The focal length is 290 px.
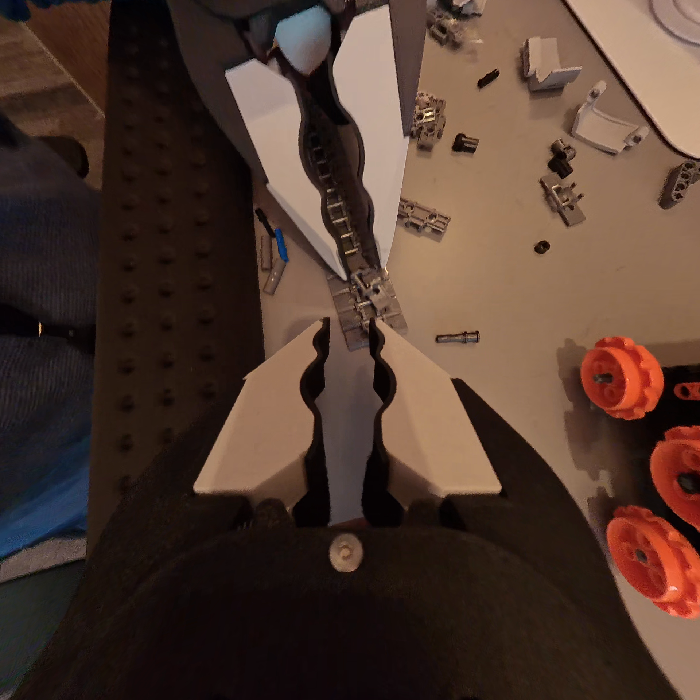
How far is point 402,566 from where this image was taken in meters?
0.048

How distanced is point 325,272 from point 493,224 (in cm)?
11.5

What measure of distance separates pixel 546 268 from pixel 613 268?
0.129 ft

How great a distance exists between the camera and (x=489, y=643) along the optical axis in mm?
40

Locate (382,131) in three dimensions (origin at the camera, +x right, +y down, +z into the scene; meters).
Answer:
(0.014, -0.096, 0.129)

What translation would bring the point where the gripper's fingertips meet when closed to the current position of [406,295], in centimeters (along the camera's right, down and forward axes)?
(3.6, -2.0, 3.5)

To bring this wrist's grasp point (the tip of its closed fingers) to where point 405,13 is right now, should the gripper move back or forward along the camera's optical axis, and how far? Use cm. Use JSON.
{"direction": "back", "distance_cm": 4.4}

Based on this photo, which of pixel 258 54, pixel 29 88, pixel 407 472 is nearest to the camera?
pixel 407 472

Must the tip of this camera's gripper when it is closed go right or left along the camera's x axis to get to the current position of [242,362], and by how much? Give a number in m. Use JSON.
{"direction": "left", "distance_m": 0.063}

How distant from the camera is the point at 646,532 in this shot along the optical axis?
0.126 metres

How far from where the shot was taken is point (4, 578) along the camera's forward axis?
1.947ft

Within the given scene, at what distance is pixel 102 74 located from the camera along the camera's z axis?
0.520 meters

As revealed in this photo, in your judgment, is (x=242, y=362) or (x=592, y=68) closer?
(x=242, y=362)

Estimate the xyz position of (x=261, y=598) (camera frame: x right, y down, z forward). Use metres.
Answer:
(-0.013, 0.037, 0.044)

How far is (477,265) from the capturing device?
18.8cm

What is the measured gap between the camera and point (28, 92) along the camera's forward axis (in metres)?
1.319

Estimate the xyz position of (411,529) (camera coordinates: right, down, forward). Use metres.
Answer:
(0.011, 0.032, 0.053)

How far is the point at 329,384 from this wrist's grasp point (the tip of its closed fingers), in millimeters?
47

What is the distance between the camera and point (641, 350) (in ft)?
0.427

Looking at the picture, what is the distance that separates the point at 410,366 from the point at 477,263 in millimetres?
124

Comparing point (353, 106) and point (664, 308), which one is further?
point (664, 308)

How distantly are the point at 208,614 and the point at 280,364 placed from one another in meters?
0.067

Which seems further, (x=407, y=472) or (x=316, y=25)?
(x=316, y=25)

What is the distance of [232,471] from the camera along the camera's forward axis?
66mm

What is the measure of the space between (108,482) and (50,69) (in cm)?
218.3

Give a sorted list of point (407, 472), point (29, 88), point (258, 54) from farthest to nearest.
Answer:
point (29, 88) > point (258, 54) > point (407, 472)

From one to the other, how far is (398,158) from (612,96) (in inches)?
7.75
